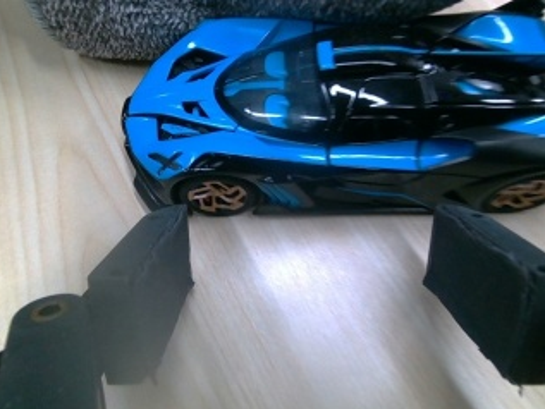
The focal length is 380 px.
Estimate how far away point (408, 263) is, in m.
0.11
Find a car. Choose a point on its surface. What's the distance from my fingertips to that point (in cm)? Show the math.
Where the fingertips would meet: at (305, 227), depth ≈ 11.2 cm
Car: at (293, 115), depth ≈ 9.4 cm
Ahead = object depth - fingertip depth = 9.4 - 11.2 = -1.8 cm
Right of the fingertips ≈ -0.5 cm
Down from the fingertips ≈ -2.9 cm
Total distance = √(ahead² + right² + down²) = √((-1.8)² + (-0.5)² + (-2.9)²) = 3.4 cm
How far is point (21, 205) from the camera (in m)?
0.12
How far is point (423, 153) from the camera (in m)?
0.09
